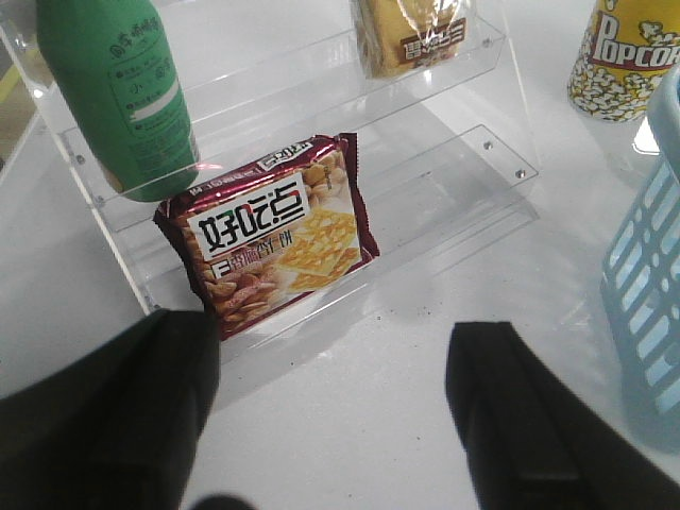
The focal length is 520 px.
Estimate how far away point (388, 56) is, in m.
0.397
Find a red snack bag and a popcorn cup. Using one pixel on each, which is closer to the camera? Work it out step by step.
Red snack bag: pixel (268, 233), depth ≈ 35.3 cm
Popcorn cup: pixel (631, 39), depth ≈ 47.8 cm
Comparison: 35.3 < 47.8
Closer: red snack bag
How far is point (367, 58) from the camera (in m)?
0.414
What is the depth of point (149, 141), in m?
0.318
